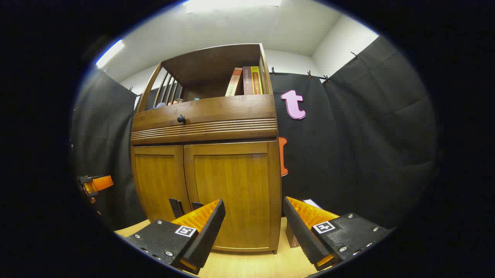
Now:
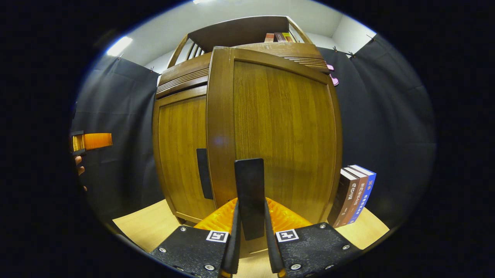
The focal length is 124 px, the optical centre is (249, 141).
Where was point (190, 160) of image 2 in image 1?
[165, 203]
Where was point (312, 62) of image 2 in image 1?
[262, 125]
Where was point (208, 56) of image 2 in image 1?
[173, 111]
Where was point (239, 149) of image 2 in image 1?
hidden
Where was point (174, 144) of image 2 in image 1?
[151, 188]
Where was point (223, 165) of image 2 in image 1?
hidden
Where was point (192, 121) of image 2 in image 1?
[162, 174]
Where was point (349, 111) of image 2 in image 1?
[313, 143]
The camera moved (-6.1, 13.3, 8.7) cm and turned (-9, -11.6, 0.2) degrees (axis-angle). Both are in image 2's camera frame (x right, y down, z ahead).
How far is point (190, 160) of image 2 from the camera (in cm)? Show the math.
Same point in image 1: (165, 203)
Lens distortion: too large to triangulate
Depth by eye ≈ 31.7 cm
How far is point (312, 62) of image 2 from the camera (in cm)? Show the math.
Same point in image 1: (262, 125)
Lens distortion: too large to triangulate
Depth by eye ≈ 23.0 cm
